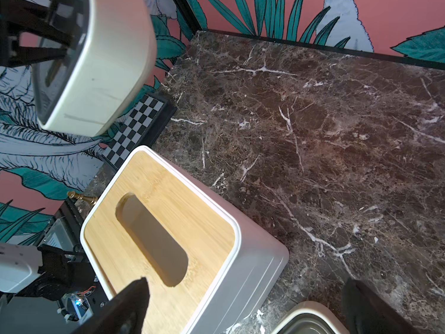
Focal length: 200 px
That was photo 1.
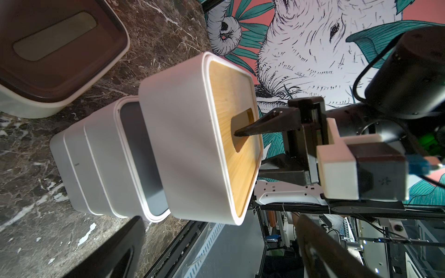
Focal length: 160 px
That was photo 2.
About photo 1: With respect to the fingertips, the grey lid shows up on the right side of the frame.
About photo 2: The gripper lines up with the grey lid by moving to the left.
